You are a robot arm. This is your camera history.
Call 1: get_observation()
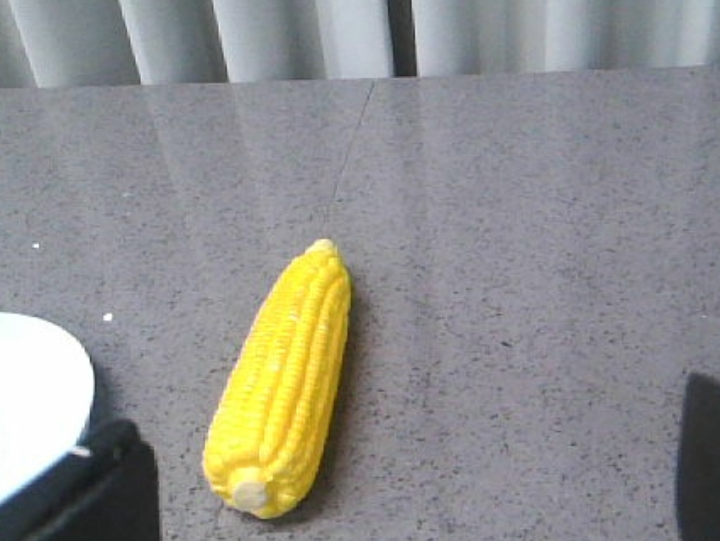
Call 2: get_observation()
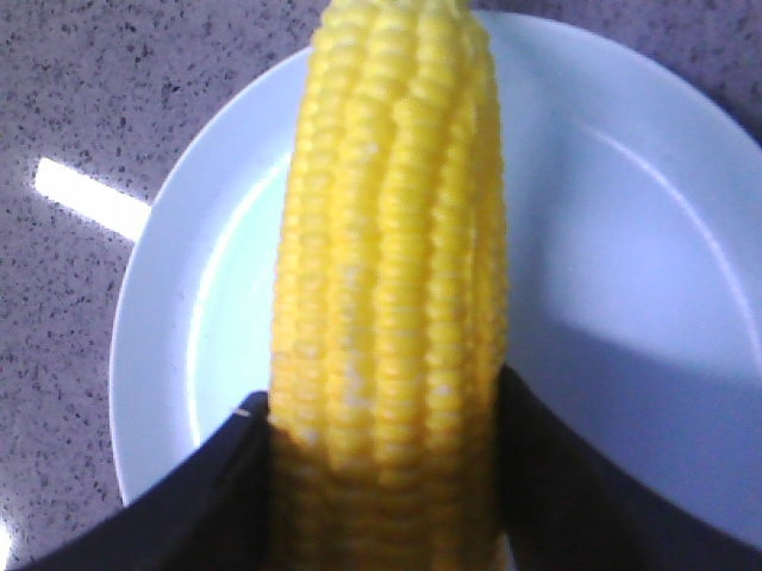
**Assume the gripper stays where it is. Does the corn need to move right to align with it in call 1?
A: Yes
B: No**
A

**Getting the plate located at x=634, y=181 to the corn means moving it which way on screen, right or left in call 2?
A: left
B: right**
A

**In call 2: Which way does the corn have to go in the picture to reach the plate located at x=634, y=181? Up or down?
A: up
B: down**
A

